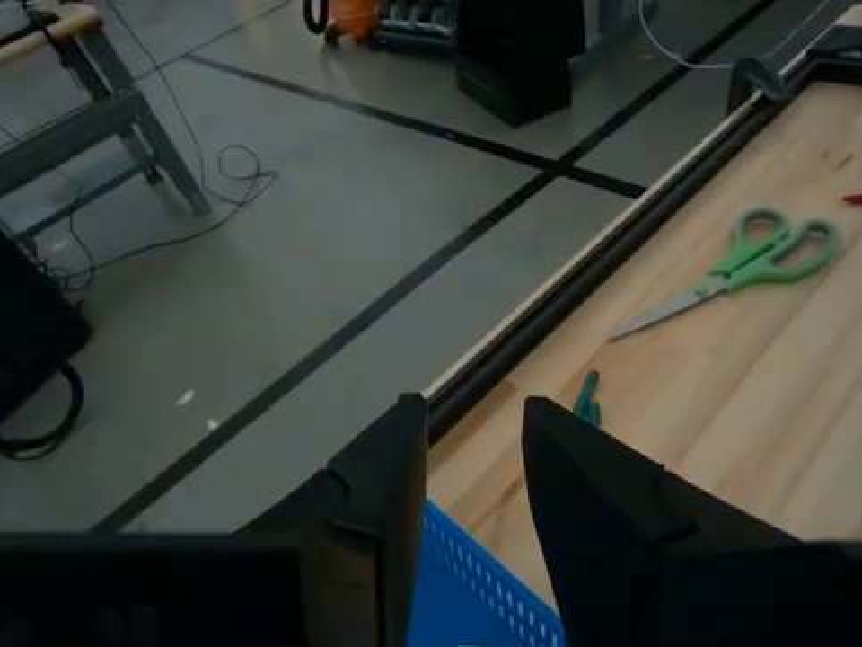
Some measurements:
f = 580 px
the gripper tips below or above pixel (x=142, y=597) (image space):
Above
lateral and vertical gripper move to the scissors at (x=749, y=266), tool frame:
Right by 0.227 m and down by 0.049 m
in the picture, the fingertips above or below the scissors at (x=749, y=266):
Below
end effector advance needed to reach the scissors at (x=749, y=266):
0.330 m
